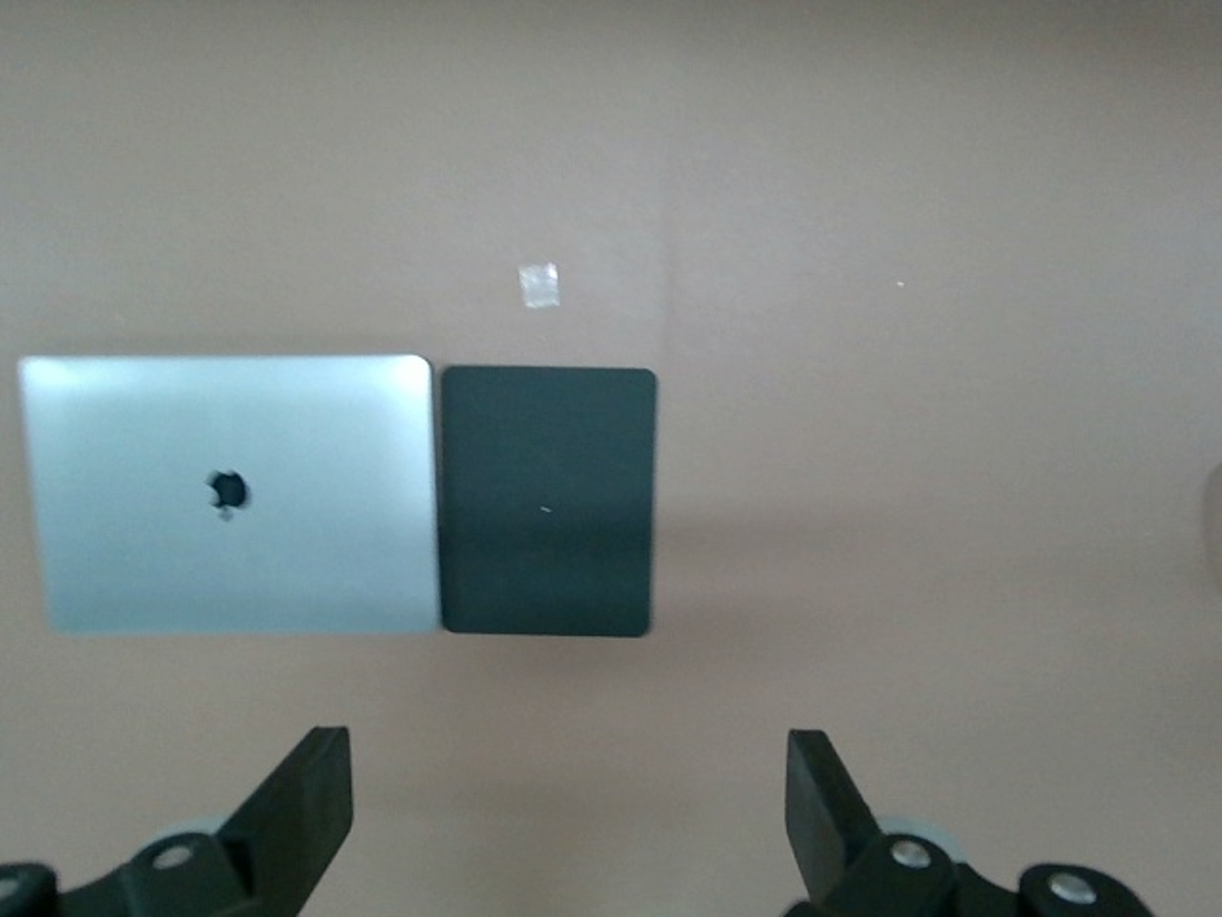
Does a 9 cm opening suffice to grasp the laptop at (222, 495) across its width? No.
What would the laptop at (222, 495) measure tip to tip? 30.6 cm.
